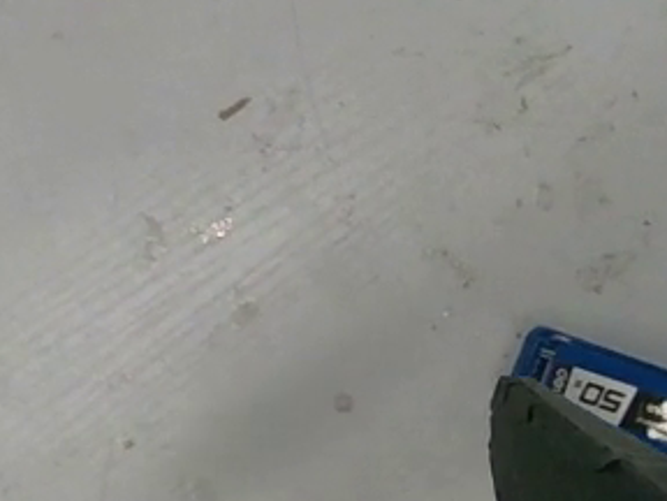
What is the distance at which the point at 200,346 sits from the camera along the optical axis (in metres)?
0.352

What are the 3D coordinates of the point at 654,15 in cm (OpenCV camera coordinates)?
(11.0, -8.1, 36.4)

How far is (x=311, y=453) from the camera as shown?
351 mm

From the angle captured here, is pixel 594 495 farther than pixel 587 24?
No

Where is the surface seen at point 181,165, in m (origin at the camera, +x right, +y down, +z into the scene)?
(-0.055, -0.030, 0.355)

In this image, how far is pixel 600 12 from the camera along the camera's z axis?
363 mm

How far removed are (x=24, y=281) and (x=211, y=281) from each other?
0.068 meters

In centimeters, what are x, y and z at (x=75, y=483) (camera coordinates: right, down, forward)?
(-9.2, 8.3, 34.8)

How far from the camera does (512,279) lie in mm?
357

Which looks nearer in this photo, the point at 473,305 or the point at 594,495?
the point at 594,495

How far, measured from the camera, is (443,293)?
356 millimetres

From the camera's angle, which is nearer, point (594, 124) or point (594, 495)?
point (594, 495)

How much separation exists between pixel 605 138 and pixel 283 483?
164 mm

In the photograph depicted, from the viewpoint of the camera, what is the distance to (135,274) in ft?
1.156

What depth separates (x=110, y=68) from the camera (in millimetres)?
356

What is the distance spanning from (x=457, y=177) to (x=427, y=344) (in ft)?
0.194

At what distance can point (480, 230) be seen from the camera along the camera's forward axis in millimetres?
357

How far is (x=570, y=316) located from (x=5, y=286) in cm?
19.9

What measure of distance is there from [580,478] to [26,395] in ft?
0.896

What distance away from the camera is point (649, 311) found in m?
0.358

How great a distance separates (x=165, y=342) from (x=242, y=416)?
0.123ft
